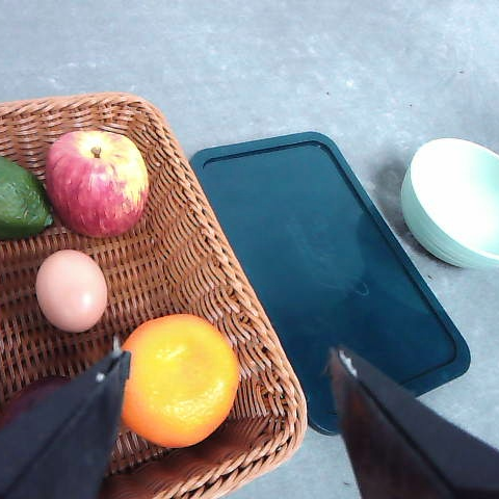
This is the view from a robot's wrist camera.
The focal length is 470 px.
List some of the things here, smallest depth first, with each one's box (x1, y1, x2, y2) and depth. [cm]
orange fruit: [122, 314, 239, 447]; 26.6 cm
brown egg: [35, 250, 107, 333]; 29.9 cm
red apple: [46, 131, 149, 237]; 31.5 cm
dark blue tray: [191, 132, 470, 434]; 41.6 cm

